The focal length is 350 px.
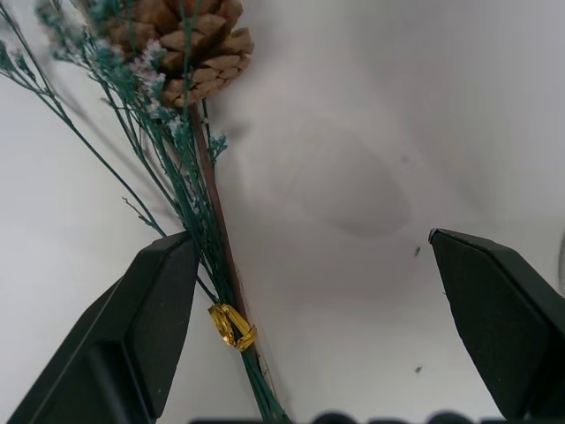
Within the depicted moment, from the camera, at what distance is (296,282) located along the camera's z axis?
0.120 meters

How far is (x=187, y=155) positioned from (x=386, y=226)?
69 millimetres

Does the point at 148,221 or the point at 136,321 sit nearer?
the point at 136,321

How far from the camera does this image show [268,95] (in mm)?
117

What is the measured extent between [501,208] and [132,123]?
127 mm

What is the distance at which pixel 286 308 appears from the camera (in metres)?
0.120

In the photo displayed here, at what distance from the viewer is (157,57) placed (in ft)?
0.295

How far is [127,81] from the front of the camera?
94mm

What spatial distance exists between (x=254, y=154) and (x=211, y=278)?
0.044 m

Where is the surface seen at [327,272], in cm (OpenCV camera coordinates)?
(1.5, 2.0, 12.0)

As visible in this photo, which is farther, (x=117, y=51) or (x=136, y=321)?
(x=117, y=51)

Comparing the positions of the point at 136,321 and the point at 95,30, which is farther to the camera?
the point at 95,30

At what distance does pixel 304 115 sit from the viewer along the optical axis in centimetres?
11.8

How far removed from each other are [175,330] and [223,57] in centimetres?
7.2

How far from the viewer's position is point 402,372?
0.116m

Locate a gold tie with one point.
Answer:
(231, 325)

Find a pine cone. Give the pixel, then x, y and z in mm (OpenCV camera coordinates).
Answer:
[189,35], at (-24, -46, 89)

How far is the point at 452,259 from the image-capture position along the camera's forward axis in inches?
3.70

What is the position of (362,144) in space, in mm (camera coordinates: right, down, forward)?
(27, -24, 119)
